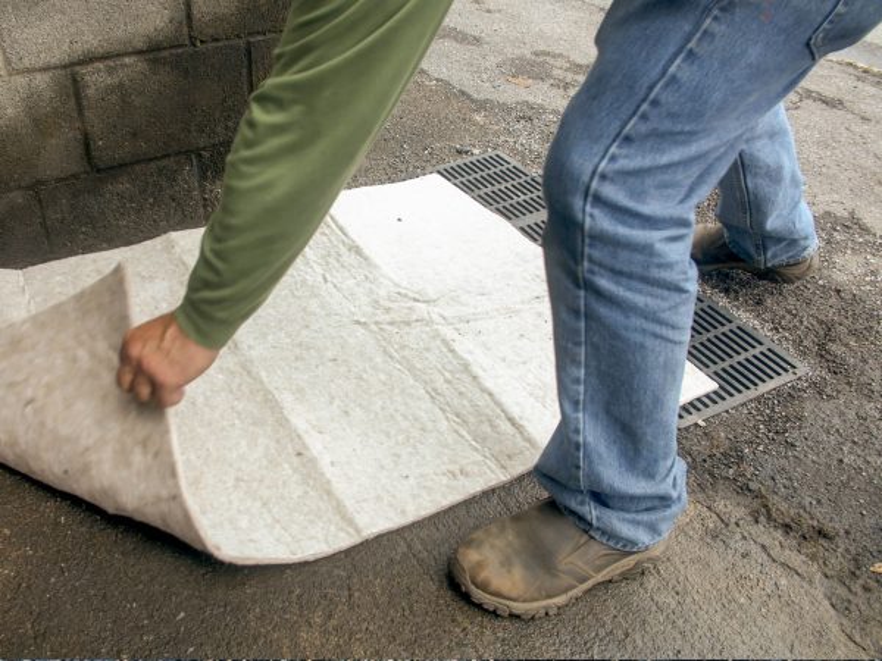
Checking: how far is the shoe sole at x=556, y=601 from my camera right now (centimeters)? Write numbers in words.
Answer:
one hundred eighty-one centimetres
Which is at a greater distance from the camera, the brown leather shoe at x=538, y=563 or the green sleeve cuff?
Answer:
the brown leather shoe
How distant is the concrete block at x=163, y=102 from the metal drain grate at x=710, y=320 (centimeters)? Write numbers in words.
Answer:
one hundred thirteen centimetres
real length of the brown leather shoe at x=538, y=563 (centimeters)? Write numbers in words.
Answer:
thirty-one centimetres
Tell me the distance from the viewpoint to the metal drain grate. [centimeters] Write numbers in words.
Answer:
two hundred thirty-nine centimetres
